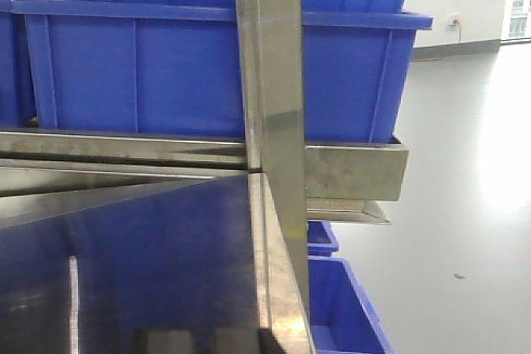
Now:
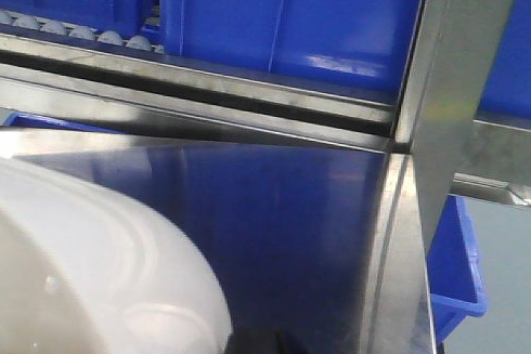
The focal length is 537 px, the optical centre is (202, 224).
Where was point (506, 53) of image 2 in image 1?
[323, 90]
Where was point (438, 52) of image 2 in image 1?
[261, 81]
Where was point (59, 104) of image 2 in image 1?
out of view
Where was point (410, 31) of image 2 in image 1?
[243, 82]
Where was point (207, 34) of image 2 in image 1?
[79, 109]
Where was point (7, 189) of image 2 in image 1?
out of view
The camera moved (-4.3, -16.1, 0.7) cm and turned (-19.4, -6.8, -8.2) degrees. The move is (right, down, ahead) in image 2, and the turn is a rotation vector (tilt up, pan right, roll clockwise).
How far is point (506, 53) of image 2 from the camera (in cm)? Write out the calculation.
Same point in image 1: (323, 90)
Lens distortion: small
Without the rotation = (323, 90) rotated by (19.4, 6.8, 8.2) degrees = (455, -111)
Parallax in y = -111 − 53 = -164 px
Pixels from centre = -111 − 224 = -335 px
Depth = (focal length × move down − pixels from centre × move ahead) / parallax = (537 × (-16.1) − (-335) × 0.7) / (-164) = (-8645.7 − (-234.5)) / (-164) = -8411.2 / (-164) = 51.3 cm
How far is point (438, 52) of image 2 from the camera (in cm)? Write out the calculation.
Same point in image 1: (261, 81)
Lens distortion: small
Without the rotation = (261, 81) rotated by (19.4, 6.8, 8.2) degrees = (382, -131)
Parallax in y = -131 − 52 = -183 px
Pixels from centre = -131 − 224 = -355 px
Depth = (focal length × move down − pixels from centre × move ahead) / parallax = (537 × (-16.1) − (-355) × 0.7) / (-183) = (-8645.7 − (-248.5)) / (-183) = -8397.2 / (-183) = 45.9 cm
